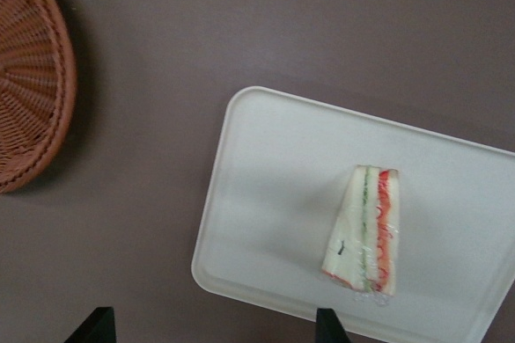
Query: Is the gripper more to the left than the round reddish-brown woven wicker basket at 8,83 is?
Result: No.
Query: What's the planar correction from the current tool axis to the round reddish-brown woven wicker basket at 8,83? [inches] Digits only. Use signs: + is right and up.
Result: [-10.5, 6.0]
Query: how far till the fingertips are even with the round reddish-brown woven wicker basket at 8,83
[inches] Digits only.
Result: 10.7
